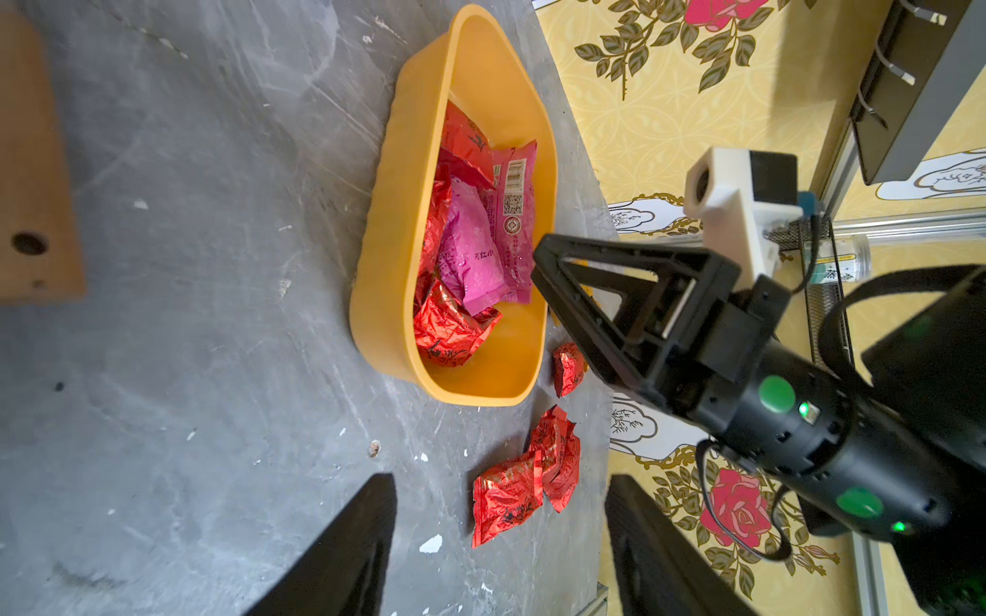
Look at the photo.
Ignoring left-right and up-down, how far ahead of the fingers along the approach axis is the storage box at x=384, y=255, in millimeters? approx. 117 millimeters
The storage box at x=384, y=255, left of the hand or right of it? left
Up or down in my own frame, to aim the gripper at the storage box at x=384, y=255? up
